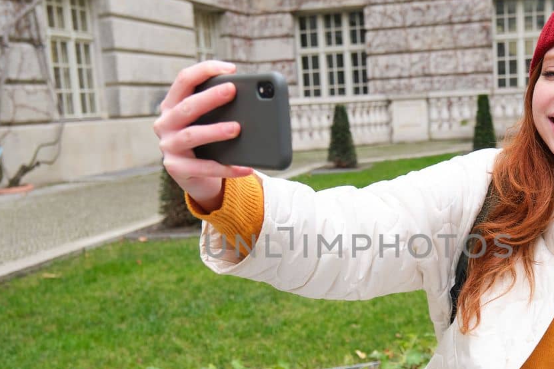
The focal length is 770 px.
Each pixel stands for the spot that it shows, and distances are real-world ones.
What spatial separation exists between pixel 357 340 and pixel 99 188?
8490 mm

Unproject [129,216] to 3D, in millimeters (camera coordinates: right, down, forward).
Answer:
(-1699, 379, 9199)

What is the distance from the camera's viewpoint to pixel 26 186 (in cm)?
1214

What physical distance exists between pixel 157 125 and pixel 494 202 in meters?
0.90

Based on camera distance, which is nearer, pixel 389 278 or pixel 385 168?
pixel 389 278

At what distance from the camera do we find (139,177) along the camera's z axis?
44.4 feet

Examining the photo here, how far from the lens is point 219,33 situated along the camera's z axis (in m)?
19.9

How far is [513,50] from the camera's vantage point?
752 inches

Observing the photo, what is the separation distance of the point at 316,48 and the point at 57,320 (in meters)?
16.3

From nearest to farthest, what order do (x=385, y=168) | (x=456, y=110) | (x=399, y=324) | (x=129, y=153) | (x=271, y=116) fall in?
1. (x=271, y=116)
2. (x=399, y=324)
3. (x=385, y=168)
4. (x=129, y=153)
5. (x=456, y=110)

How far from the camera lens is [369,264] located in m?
1.77

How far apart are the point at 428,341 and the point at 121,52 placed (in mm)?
12104

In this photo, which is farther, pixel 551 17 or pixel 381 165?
pixel 381 165

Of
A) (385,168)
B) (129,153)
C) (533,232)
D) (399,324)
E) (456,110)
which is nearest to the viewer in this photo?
(533,232)

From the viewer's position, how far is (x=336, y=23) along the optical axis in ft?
67.3

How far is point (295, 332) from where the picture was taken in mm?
4634

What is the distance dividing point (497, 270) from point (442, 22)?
1821 cm

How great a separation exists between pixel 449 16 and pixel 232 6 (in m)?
5.37

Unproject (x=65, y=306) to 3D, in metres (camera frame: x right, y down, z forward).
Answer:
(-1.46, 0.86, 5.50)

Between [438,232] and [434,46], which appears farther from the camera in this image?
[434,46]

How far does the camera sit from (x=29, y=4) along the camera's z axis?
12766 mm

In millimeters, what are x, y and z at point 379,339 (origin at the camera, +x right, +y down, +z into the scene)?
(597, 902, 4406)

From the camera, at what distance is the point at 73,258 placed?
7049 millimetres
